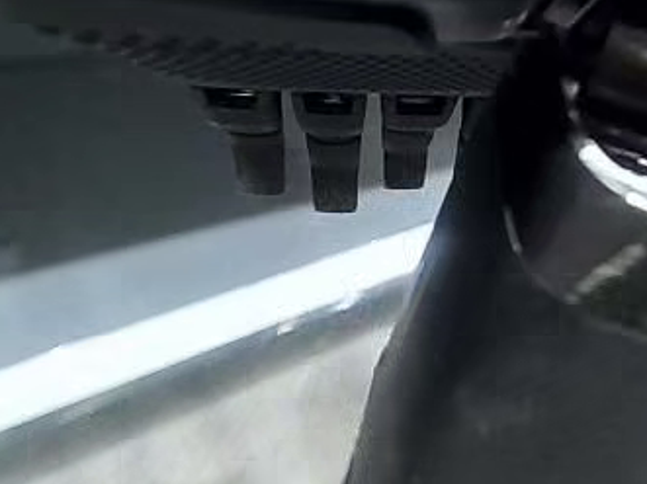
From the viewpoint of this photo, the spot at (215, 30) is 6.7 cm away.
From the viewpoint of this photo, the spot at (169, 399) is 58.2 cm away.
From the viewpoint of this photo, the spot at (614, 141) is 5.7 cm away.
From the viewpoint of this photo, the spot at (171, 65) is 7.8 cm away.
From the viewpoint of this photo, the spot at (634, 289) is 5.7 cm away.
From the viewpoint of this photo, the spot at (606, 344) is 6.0 cm away.
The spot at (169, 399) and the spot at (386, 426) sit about 52.7 cm from each other.
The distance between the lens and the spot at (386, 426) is 9.0 cm.
